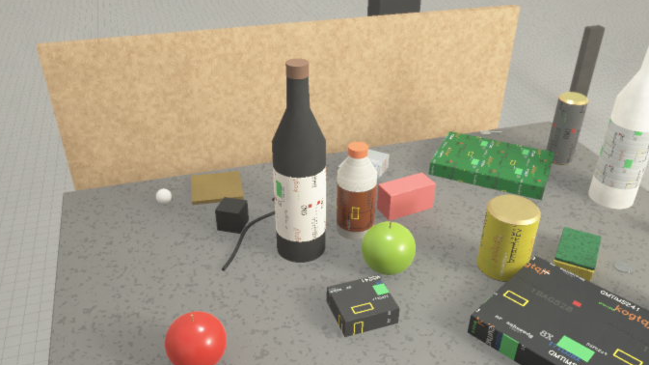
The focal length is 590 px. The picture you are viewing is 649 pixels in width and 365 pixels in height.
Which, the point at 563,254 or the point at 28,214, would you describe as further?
the point at 28,214

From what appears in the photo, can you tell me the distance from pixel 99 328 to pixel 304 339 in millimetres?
269

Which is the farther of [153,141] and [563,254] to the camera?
[153,141]

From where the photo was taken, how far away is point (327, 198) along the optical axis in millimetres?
1048

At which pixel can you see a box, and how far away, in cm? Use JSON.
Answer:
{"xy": [577, 335], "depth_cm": 72.6}

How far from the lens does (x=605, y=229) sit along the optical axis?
3.191 feet

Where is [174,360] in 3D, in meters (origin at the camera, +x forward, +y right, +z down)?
(0.690, -0.176, 0.208)

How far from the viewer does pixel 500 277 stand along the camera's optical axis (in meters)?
0.85

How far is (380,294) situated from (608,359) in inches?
11.37

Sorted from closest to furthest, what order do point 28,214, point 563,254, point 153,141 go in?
point 563,254, point 153,141, point 28,214

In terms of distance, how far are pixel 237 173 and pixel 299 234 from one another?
0.28 m

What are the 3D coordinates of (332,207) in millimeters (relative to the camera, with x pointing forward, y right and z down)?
(1025, 13, 43)

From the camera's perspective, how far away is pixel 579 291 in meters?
0.80

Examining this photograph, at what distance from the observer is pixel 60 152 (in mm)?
2435

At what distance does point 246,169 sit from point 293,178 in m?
0.33

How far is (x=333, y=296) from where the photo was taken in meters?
0.79

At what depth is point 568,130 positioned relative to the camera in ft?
3.65

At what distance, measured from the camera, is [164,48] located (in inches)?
46.78
